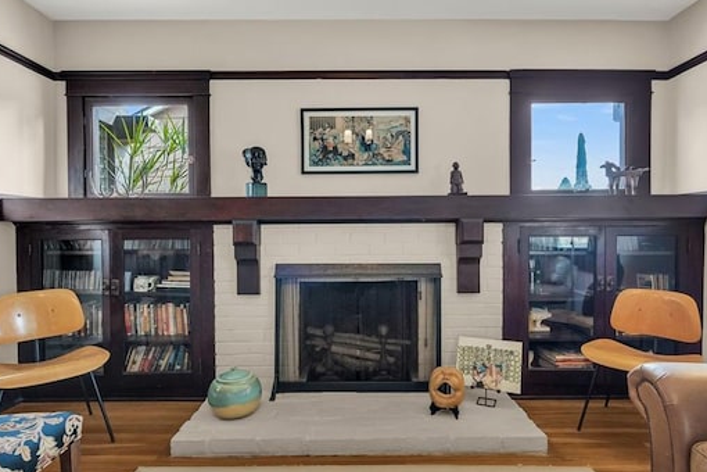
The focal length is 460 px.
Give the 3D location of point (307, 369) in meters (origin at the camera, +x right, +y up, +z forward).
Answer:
(-0.30, -0.85, 2.92)

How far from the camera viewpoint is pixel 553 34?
3.20 meters

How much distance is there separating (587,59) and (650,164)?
2.82 feet

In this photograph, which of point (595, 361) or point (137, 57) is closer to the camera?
point (595, 361)

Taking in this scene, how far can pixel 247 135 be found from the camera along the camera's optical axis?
10.6 ft

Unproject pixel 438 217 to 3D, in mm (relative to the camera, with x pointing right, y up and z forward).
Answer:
(512, 113, 2764)

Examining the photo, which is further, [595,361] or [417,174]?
[417,174]

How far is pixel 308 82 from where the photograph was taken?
3.21 m

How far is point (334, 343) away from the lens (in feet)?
9.64

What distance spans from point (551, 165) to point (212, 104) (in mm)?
2412

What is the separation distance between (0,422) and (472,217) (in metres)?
2.36

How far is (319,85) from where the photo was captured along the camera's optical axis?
10.5ft

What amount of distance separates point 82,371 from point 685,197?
3489 mm

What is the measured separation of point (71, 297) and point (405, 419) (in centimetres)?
198

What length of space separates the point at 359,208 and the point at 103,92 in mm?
2017

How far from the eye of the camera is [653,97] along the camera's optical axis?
3205 millimetres

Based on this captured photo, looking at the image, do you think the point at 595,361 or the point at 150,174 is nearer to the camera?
the point at 595,361

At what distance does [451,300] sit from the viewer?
2928 mm

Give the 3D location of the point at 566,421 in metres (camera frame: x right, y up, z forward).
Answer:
(1.19, -1.04, 2.56)

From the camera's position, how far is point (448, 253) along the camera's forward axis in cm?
293

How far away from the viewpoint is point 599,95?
3209 millimetres
